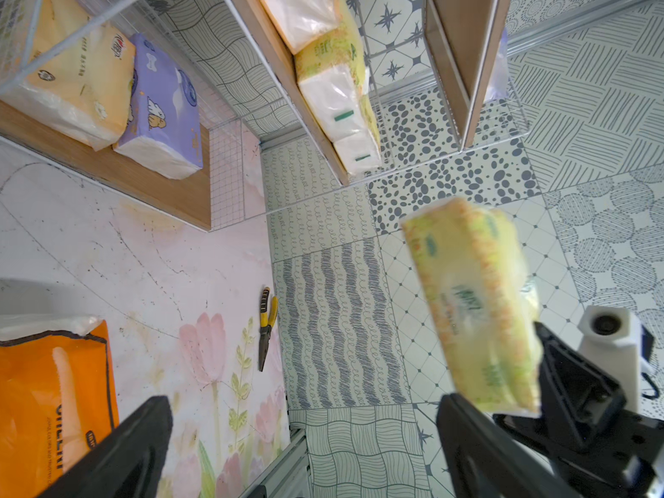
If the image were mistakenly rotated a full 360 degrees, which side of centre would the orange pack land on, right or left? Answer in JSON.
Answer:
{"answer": "left"}
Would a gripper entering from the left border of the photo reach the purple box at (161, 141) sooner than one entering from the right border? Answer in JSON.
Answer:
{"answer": "yes"}
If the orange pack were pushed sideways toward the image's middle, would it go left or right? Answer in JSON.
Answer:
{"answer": "right"}
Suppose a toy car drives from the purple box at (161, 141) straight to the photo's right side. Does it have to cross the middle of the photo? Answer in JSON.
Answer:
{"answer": "yes"}
